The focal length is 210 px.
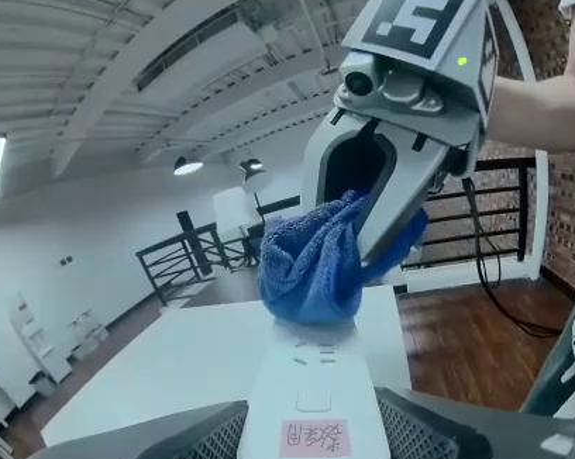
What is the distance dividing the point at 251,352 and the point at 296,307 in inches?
12.40

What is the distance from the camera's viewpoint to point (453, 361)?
793 mm

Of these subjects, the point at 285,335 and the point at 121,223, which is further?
the point at 121,223

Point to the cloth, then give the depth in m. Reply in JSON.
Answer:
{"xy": [314, 262], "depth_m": 0.118}

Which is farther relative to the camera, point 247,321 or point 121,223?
point 121,223

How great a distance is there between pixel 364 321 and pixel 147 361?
1.786ft

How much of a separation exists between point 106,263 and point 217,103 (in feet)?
10.806

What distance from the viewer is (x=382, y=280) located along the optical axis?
0.477 meters

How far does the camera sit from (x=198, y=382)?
1.033 ft

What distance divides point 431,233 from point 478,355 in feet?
3.298

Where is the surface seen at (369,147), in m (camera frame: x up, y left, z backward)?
(0.063, -0.059, -0.151)

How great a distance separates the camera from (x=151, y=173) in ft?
14.142

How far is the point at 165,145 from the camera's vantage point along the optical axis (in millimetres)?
3917

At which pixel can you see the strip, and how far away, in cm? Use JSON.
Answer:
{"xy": [312, 410], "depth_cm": 7.6}

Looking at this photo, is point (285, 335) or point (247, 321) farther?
point (247, 321)

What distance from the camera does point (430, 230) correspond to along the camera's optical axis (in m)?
1.516

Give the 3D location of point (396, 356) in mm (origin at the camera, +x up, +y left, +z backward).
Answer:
(-177, -158, -244)

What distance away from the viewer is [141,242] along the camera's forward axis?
3.804 metres

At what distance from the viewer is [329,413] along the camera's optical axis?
0.239ft
